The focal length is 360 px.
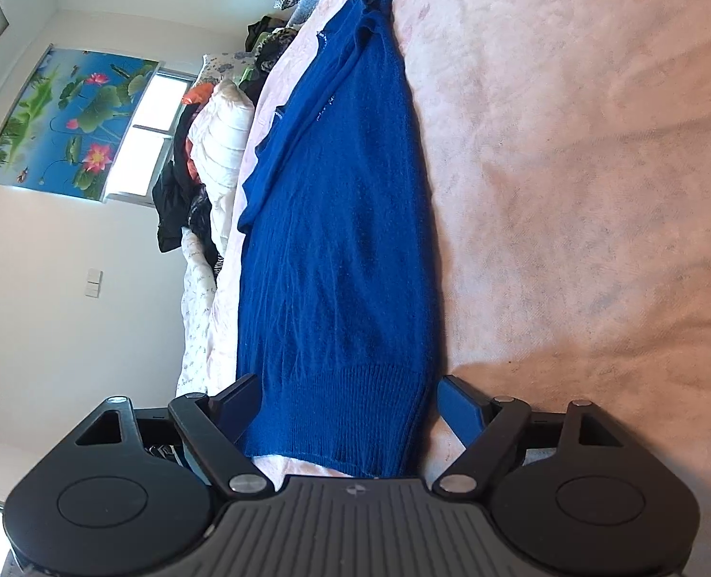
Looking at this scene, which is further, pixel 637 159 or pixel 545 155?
pixel 545 155

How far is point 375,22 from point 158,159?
7.719ft

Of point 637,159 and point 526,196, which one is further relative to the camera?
point 526,196

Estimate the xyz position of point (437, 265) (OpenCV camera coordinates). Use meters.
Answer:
(0.040, -0.011, 0.171)

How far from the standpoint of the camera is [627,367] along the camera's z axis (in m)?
0.085

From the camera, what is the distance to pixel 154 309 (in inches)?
76.28

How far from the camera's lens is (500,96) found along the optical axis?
0.151 meters

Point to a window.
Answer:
(152,115)

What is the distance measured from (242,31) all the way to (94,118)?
1.333 meters

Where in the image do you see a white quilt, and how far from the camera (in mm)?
(220, 134), 820 mm

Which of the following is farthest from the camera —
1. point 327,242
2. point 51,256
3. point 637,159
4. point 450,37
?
point 51,256

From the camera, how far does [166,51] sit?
6.618 ft

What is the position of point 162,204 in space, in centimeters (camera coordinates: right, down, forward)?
(-72.6, -32.2, 117.8)

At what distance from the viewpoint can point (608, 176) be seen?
10.0cm

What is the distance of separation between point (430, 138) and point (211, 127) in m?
0.850

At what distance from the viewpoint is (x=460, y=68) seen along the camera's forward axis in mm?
178

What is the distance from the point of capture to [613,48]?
9.2 centimetres

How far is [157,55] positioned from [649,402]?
3093 millimetres

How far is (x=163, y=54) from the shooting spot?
2.005m

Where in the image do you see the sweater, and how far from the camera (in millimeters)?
[339, 243], 247 millimeters
